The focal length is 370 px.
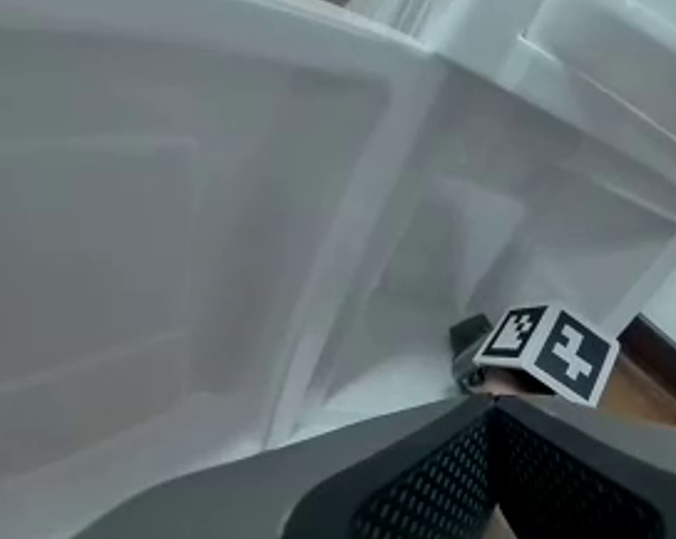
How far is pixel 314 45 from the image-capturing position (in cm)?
10.6

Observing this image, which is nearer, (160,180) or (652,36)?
(652,36)

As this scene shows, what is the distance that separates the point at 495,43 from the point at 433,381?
0.37 metres

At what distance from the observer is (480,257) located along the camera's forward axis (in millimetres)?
449

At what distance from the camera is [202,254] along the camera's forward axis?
183 millimetres

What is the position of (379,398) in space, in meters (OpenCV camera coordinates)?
(0.036, 0.132, 0.389)

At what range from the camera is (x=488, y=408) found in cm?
9.6

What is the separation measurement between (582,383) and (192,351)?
245 mm

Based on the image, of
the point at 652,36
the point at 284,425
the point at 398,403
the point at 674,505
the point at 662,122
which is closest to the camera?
the point at 674,505

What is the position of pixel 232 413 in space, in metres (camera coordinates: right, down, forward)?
(-0.078, 0.102, 0.285)

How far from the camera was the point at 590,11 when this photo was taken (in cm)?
9.4

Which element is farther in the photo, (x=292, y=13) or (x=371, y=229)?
(x=371, y=229)

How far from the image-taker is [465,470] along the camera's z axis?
3.55 inches

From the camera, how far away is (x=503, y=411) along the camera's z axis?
93mm

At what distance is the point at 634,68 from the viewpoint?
0.10m

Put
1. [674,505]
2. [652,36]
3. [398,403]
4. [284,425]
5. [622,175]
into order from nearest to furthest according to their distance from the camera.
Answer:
[674,505], [652,36], [622,175], [284,425], [398,403]

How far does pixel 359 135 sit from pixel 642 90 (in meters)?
0.12

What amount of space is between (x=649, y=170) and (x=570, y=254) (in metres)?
0.21

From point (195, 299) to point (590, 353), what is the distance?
250mm

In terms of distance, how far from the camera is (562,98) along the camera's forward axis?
0.12 m

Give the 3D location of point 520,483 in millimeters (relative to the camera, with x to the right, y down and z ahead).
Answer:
(43, 59, 88)

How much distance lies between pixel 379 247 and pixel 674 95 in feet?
0.56

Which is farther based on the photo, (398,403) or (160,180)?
(398,403)
